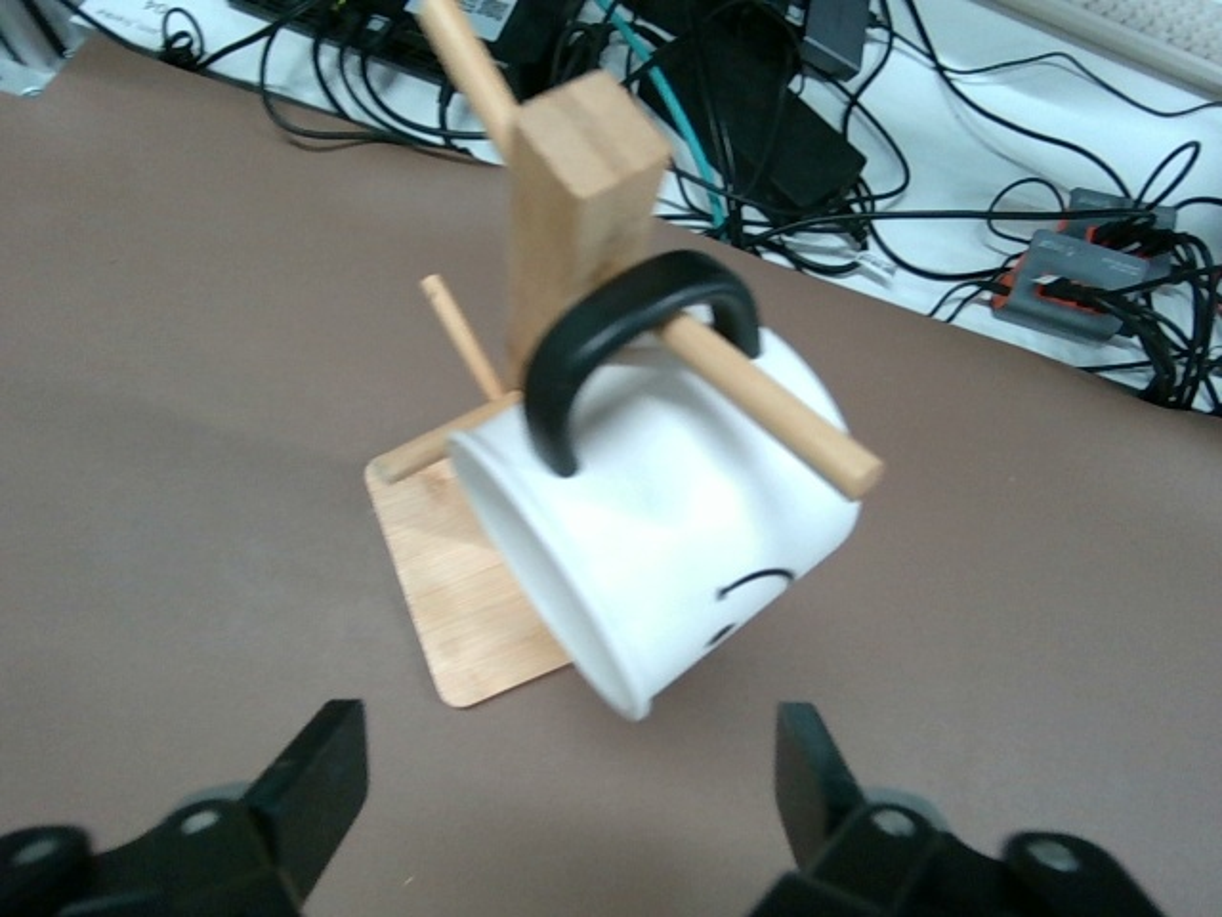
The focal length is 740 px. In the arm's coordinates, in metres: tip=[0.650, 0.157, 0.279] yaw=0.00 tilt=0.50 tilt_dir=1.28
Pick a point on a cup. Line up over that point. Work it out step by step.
Cup: at (652, 547)
Spot straight below the gripper: (529, 760)
Error right in the picture: about 0.020 m
Error up in the picture: about 0.046 m
Picture right, in the arm's axes = (cos(yaw), sin(yaw)) = (cos(0.00), sin(0.00)) = (1.000, 0.000)
Picture up, in the arm's axes = (-sin(yaw), cos(yaw)) = (0.000, 1.000)
Move = error right * picture right + error up * picture up = 0.020 * (1.000, 0.000) + 0.046 * (0.000, 1.000) = (0.020, 0.046) m
New position = tip + move = (0.650, 0.157) + (0.020, 0.046) = (0.670, 0.203) m
Distance to move = sqrt(0.020^2 + 0.046^2) = 0.050 m
Lined up before moving (within 0.02 m)? 0.050 >= 0.02, so no
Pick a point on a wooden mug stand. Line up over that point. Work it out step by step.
Wooden mug stand: at (573, 190)
Spot straight below the gripper: (529, 760)
Error right in the picture: about -0.005 m (measured parallel to the ground, though from here the point appears right of the landing spot)
Error up in the picture: about 0.102 m
Picture right, in the arm's axes = (cos(yaw), sin(yaw)) = (cos(0.00), sin(0.00)) = (1.000, 0.000)
Picture up, in the arm's axes = (-sin(yaw), cos(yaw)) = (0.000, 1.000)
Move = error right * picture right + error up * picture up = -0.005 * (1.000, 0.000) + 0.102 * (0.000, 1.000) = (-0.005, 0.102) m
New position = tip + move = (0.650, 0.157) + (-0.005, 0.102) = (0.645, 0.259) m
Distance to move = sqrt((-0.005)^2 + 0.102^2) = 0.102 m
Lined up before moving (within 0.02 m)? 0.102 >= 0.02, so no
